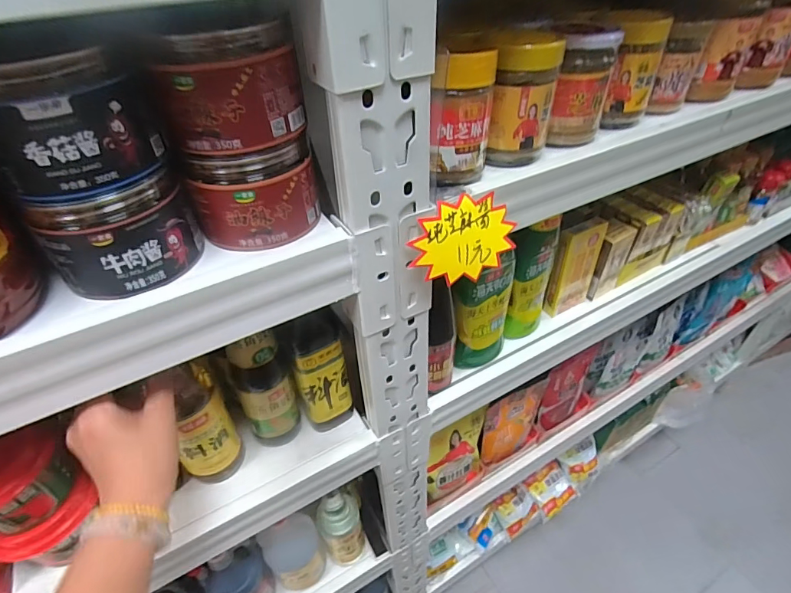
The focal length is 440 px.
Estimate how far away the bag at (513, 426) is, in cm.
84.2
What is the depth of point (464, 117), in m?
0.356
